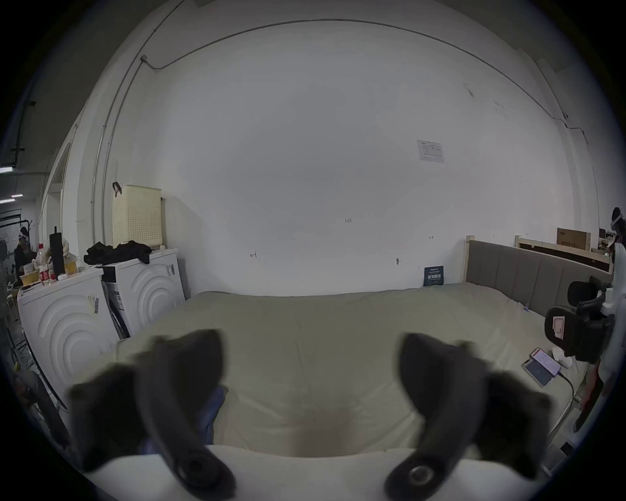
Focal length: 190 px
what is distance of the surface at x=171, y=172 to the camera
115.3 cm.
Tell me the distance from the viewpoint to the surface at x=245, y=246.
120.4 cm.
How far does the surface at x=305, y=307 lie from the point of view of this shot?
97.9 cm.
Pick the nearer of the surface at x=461, y=205 and the surface at x=298, y=364.
The surface at x=298, y=364.
What's the z-distance of the surface at x=437, y=131 from the camera?
101.3 cm.
Estimate the distance from the camera to the surface at x=358, y=129.
106.0 cm.
